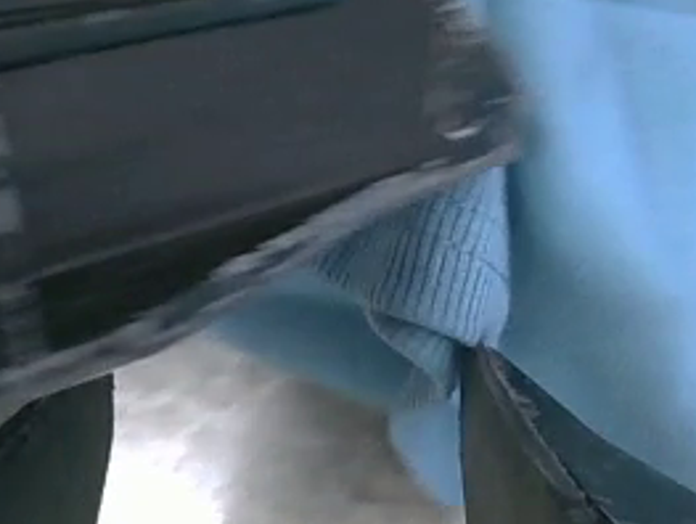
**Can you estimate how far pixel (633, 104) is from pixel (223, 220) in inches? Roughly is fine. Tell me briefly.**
Straight-line distance, pixel (223, 220) to pixel (633, 104): 4 inches.

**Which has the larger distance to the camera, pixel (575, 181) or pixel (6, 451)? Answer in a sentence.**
Depth comparison of pixel (575, 181) and pixel (6, 451): the farther is pixel (575, 181).

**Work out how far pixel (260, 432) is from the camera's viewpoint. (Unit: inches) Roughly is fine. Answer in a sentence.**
Pixel (260, 432) lies at roughly 8 inches from the camera.

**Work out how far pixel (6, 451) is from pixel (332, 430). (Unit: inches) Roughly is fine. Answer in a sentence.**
Pixel (6, 451) and pixel (332, 430) sit about 4 inches from each other.

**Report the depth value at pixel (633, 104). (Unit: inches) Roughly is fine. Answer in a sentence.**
From the viewpoint of this photo, pixel (633, 104) is 6 inches away.

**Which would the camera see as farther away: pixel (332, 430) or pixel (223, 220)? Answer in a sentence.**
Of pixel (332, 430) and pixel (223, 220), the more distant from the viewpoint is pixel (332, 430).

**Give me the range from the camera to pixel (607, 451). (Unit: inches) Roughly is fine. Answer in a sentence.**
The scene depth at pixel (607, 451) is 4 inches.

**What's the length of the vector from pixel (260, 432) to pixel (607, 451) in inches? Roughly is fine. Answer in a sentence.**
Pixel (607, 451) lies at a distance from pixel (260, 432) of about 4 inches.

